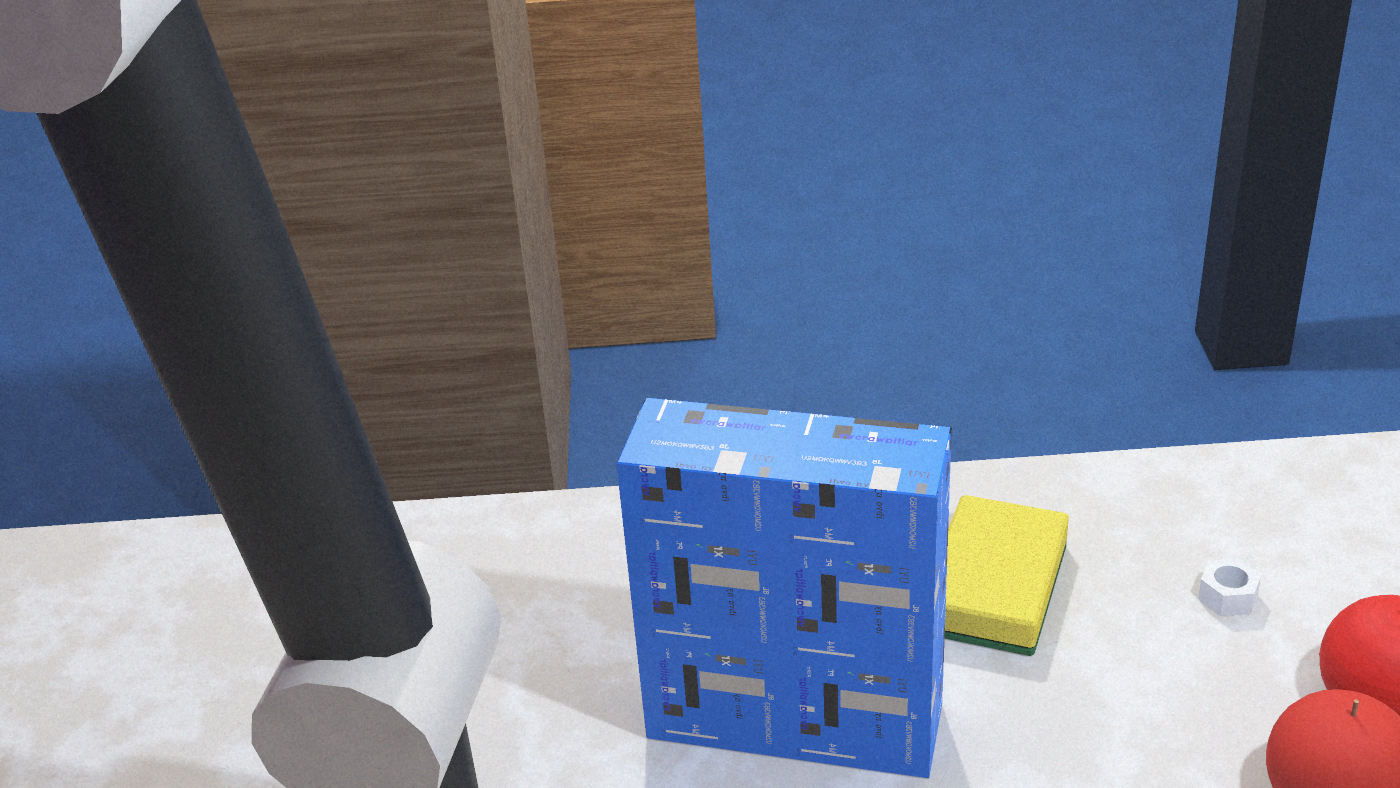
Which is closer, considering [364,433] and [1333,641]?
[364,433]

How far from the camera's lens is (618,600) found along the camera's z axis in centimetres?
110.1

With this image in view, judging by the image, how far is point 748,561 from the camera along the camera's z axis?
90.4 cm

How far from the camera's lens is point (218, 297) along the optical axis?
658 millimetres

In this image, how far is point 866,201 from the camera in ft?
8.970

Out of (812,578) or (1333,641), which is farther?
(1333,641)

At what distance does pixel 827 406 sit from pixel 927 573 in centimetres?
142.6

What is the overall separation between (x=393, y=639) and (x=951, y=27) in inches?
105.00

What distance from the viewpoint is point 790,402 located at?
2.314 meters

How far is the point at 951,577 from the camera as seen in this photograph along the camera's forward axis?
3.479ft

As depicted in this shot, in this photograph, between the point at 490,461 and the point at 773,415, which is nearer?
the point at 773,415

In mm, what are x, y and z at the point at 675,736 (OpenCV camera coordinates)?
(-14, 197, 997)

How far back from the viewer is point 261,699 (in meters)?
0.771

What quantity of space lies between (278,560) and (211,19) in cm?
105.8

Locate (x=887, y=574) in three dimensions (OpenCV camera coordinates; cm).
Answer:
(9.6, 9.2, 88.6)

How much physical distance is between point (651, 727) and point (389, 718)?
0.272m

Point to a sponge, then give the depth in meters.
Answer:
[1001,572], 1.061 meters

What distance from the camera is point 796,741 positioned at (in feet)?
3.201
